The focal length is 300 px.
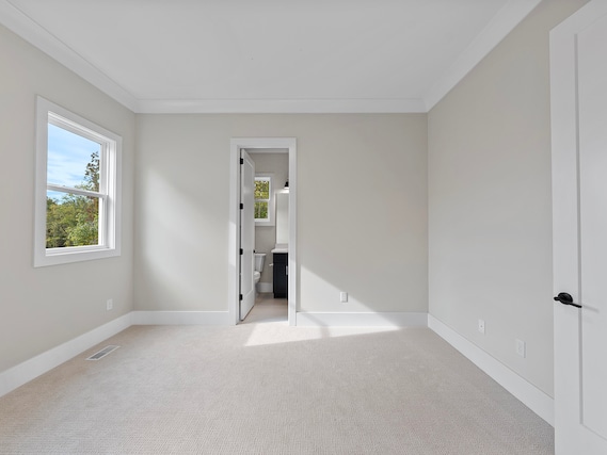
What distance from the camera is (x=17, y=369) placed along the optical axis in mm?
2231

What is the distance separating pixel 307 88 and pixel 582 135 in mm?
2540

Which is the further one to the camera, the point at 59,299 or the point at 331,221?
the point at 331,221

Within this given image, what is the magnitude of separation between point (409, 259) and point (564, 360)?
218 centimetres

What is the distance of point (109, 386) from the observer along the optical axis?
2.25m

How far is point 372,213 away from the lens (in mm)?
3670

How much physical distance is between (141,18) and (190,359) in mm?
2747

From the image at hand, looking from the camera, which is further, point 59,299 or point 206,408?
point 59,299

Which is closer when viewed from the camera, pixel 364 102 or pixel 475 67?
pixel 475 67

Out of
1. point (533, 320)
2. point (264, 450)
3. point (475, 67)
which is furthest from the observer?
point (475, 67)

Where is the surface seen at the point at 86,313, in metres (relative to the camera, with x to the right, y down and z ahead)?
(-2.09, 0.83, 2.95)

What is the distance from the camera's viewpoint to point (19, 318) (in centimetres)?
226

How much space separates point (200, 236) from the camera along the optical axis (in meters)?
3.69

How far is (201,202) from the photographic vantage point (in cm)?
370

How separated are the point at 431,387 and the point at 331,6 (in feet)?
9.16

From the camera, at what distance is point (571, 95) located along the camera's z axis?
1.45m

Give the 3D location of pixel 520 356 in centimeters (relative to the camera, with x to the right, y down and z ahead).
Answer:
(149, 89, 209)

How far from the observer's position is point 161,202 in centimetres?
369

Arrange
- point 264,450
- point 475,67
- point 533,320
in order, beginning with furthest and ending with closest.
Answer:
point 475,67
point 533,320
point 264,450

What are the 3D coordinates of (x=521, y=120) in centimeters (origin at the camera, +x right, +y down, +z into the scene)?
(148, -72, 206)

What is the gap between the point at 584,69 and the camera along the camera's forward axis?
140 centimetres

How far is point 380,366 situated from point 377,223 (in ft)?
5.42

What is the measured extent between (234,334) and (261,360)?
793 millimetres
